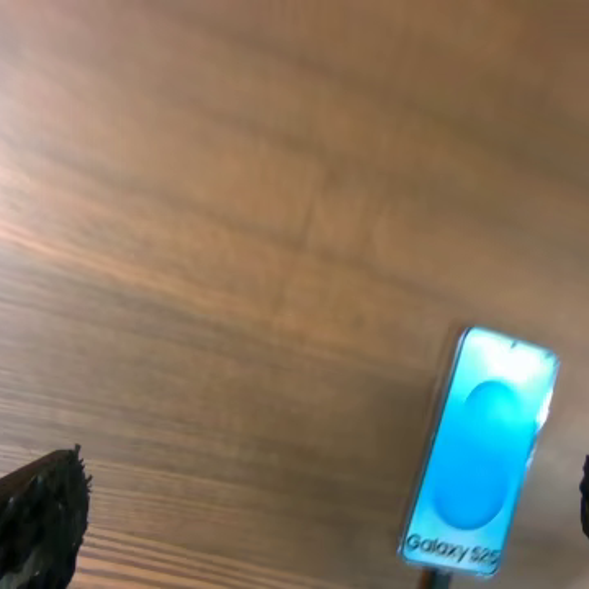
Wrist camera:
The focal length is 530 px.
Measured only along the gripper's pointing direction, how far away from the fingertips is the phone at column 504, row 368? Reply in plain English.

In the gripper's forward direction, the gap from the tips to the phone measures 207 mm.

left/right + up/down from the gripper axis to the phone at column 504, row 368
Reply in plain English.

To center the phone at column 504, row 368 on the tool axis, the gripper moves 100 mm to the right and 114 mm down.

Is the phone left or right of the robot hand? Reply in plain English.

In this image, the phone sits on the gripper's right.

